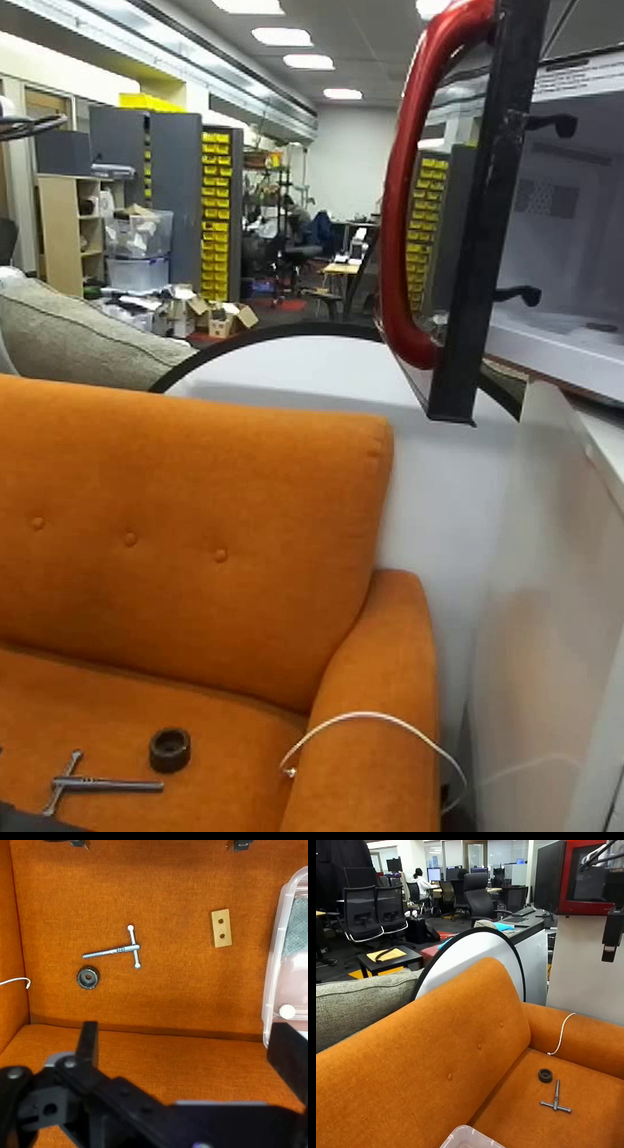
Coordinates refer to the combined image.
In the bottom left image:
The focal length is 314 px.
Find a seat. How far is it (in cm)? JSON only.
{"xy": [178, 989], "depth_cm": 84.6}
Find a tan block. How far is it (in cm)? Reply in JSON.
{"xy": [221, 928], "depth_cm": 77.3}
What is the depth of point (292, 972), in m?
0.794
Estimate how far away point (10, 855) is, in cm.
78.3
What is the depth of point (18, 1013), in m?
0.880
